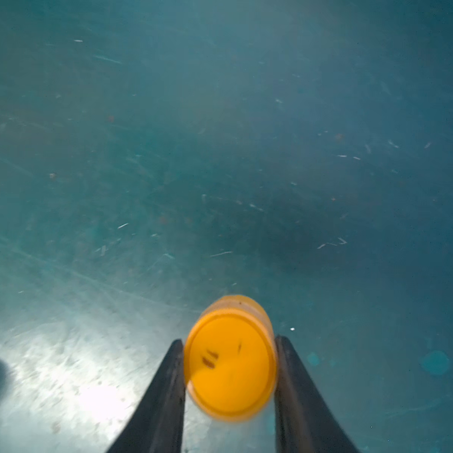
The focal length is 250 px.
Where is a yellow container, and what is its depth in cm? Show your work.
Position in the image: (230, 356)
Edge pixels: (184, 358), (276, 358)
Apparent span = 276 - 184 = 92 px
Physical span ≈ 2.9 cm
Depth = focal length × physical span / apparent span = 250 × 2.9 / 92 = 7.9 cm
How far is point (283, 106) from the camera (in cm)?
19.3
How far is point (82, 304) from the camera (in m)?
0.172
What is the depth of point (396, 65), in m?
0.201
